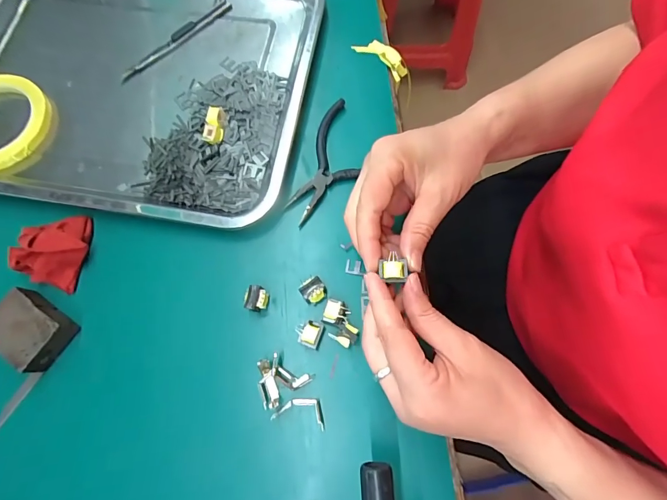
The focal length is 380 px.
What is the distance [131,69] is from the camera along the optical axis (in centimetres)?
38.5

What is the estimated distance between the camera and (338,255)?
33.1cm

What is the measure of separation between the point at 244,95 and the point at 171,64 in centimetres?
9.4

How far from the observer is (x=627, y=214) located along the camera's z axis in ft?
0.665

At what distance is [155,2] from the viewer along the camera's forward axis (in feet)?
1.342

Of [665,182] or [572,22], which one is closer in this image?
[665,182]

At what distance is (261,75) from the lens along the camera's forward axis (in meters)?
0.374

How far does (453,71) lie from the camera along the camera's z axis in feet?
3.747

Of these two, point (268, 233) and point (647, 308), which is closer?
point (647, 308)

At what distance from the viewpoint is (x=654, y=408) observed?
20.1cm

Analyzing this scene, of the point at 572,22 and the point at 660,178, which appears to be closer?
the point at 660,178

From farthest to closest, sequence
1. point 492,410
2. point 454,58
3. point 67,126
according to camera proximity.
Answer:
point 454,58 > point 67,126 > point 492,410

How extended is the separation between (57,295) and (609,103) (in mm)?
426

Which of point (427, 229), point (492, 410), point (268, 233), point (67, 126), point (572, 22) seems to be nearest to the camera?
point (492, 410)

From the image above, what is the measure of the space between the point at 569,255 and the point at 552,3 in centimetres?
178.1

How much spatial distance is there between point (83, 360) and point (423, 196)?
0.296 meters

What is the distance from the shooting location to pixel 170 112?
0.373 m

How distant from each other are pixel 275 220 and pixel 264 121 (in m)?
0.100

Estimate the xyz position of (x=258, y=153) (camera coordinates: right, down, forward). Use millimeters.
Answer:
(-70, -90, 353)

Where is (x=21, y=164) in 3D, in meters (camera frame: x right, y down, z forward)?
(-0.300, -0.082, 0.360)

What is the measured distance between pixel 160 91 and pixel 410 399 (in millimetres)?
366

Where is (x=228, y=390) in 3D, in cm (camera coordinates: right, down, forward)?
(-8.4, 11.2, 30.6)

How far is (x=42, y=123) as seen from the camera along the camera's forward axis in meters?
0.364
